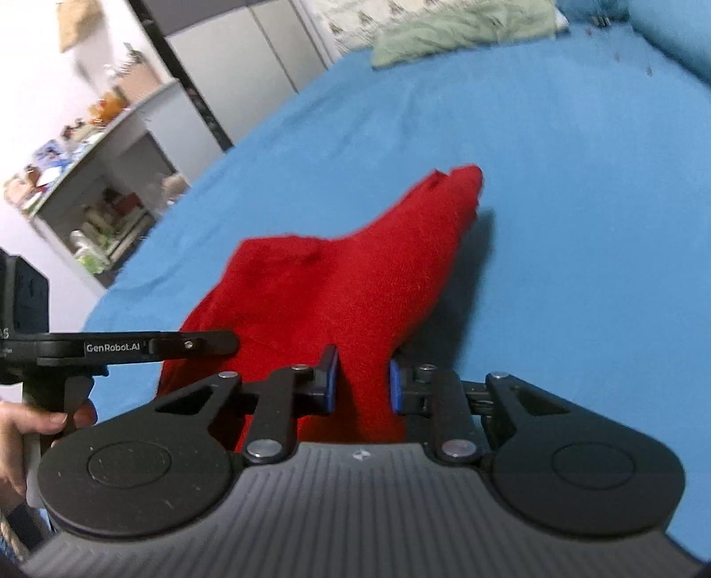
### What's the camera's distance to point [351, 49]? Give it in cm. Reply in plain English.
Point [351, 49] appears at a camera distance of 123 centimeters.

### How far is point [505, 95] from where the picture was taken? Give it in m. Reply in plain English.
The distance between the lens and point [505, 95] is 0.45 meters.

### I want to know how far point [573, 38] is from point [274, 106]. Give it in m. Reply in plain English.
The real-world distance between point [573, 38] and point [274, 106] is approximately 1.21 meters.

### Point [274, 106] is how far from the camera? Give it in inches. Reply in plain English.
The depth of point [274, 106] is 50 inches.

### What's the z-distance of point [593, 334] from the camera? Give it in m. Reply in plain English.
In this image, the depth of point [593, 334] is roughly 0.17 meters.

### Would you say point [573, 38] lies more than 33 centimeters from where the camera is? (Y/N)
Y

